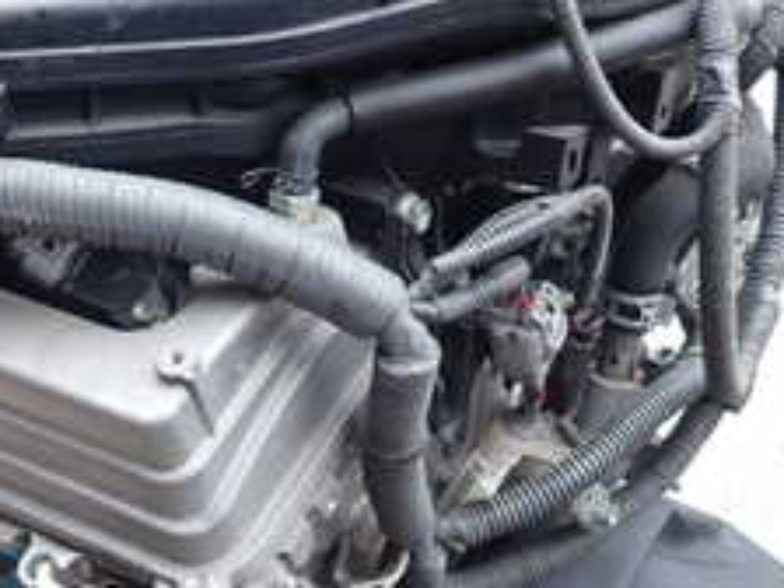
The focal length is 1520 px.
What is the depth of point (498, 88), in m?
0.78
